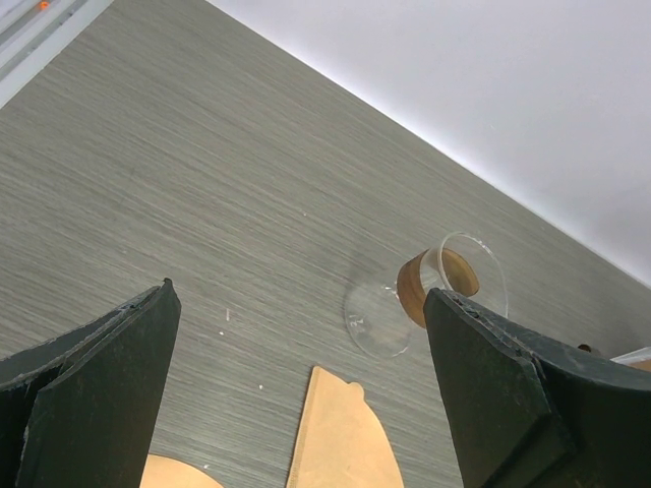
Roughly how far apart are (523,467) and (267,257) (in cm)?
35.5

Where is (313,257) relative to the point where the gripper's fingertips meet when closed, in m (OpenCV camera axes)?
(-0.005, -0.005, 0.305)

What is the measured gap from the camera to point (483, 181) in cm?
67.7

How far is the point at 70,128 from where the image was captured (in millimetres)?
382

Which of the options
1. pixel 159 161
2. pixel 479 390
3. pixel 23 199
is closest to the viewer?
pixel 479 390

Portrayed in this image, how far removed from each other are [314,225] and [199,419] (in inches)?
8.89

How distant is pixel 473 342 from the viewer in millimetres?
109

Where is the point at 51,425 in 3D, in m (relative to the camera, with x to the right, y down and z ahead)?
(-0.047, 0.031, 0.074)

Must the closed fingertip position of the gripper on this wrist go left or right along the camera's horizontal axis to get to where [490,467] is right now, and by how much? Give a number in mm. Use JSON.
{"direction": "right", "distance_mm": 45}

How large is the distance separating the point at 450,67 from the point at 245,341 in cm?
43.7

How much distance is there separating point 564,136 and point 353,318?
417 mm

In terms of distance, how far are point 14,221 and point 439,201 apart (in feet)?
1.578

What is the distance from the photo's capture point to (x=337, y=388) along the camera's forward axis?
1.318ft

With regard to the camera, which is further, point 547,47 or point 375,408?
point 547,47

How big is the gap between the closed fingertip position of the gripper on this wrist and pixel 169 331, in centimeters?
4.5

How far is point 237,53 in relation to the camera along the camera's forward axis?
20.96 inches

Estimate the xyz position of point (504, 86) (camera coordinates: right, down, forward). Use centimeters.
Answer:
(23.4, -20.7, 58.2)

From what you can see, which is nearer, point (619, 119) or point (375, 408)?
point (375, 408)

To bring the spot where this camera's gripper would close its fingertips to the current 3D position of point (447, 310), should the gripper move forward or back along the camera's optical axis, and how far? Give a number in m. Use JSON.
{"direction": "back", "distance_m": 0.020}

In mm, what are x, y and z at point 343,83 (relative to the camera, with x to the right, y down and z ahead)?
(24, -222, 610)

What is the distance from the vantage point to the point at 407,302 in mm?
378

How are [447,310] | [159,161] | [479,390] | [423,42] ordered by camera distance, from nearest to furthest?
[479,390] → [447,310] → [159,161] → [423,42]

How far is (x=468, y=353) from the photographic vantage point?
11.3cm

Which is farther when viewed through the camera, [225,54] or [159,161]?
[225,54]

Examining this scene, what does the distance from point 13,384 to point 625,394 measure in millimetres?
91

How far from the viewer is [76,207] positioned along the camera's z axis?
13.98 inches

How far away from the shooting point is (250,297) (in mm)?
399
